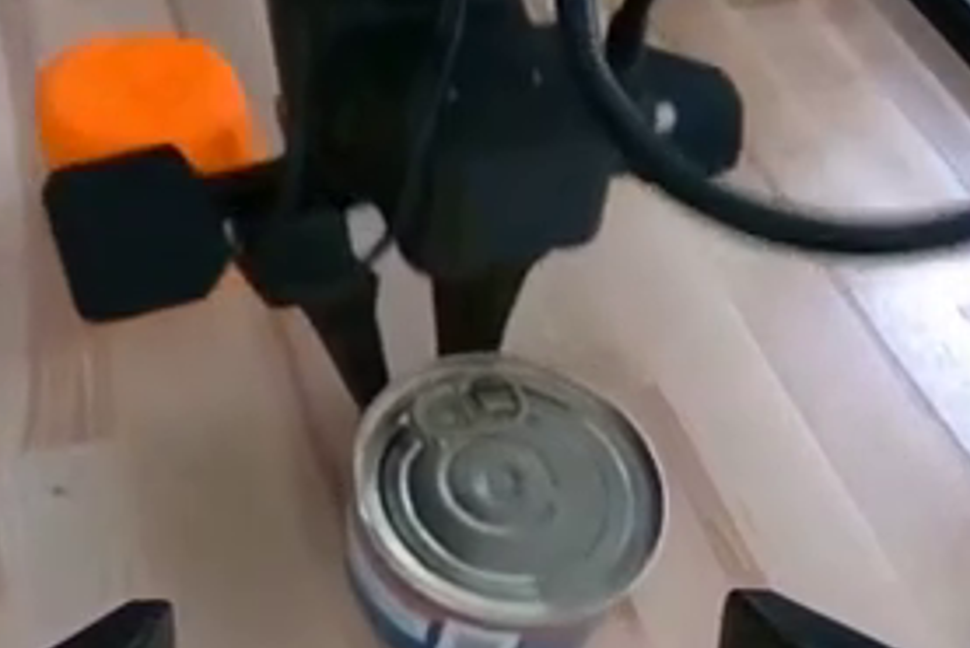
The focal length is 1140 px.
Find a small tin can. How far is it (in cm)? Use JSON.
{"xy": [506, 520], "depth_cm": 28.1}
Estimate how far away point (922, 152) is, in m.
0.477
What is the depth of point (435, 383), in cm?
29.9
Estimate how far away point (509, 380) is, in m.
0.300
